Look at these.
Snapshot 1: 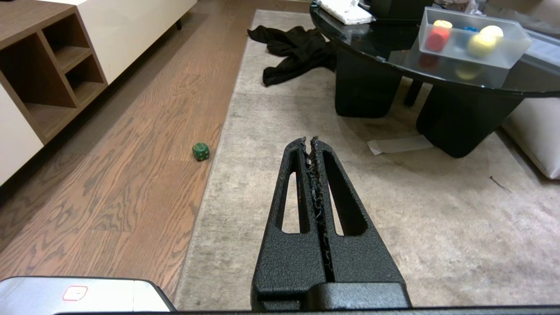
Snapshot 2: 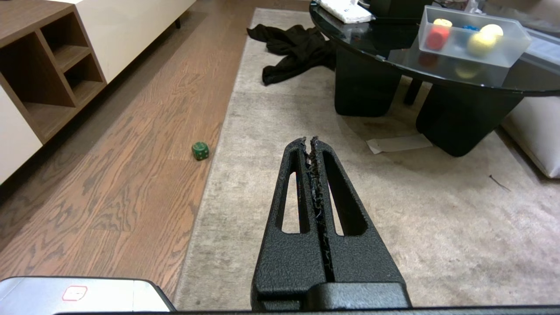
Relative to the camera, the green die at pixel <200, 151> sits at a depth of 98.6cm.
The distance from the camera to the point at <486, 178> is 102.0cm.
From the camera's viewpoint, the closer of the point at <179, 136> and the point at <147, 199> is the point at <147, 199>.
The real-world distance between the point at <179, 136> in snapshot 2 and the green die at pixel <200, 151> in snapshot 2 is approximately 17.0cm.
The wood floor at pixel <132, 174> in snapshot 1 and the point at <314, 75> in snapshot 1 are 100.5cm apart.
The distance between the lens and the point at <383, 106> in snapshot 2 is 120.7cm.
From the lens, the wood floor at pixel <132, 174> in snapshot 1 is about 94.9cm away.
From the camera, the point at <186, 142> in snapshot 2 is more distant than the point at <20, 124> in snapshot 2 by 28.4cm.
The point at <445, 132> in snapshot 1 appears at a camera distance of 107.7cm.
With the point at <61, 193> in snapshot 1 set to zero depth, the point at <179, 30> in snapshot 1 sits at 95.8cm.
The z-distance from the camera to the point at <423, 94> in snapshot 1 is 142.3cm.
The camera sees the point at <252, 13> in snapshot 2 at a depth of 212.8cm.
